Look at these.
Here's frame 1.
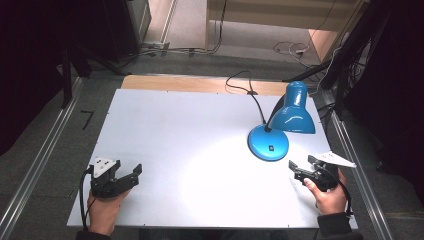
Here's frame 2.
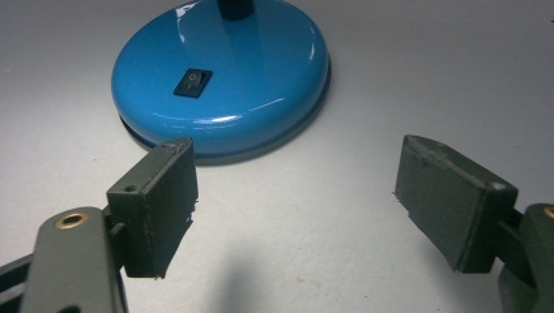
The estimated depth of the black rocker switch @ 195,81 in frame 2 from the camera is 16 cm.
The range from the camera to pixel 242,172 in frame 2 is 15 cm.
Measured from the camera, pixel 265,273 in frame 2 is 12 cm away.
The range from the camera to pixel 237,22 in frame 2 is 19 cm.
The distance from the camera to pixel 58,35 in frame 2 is 25 cm.
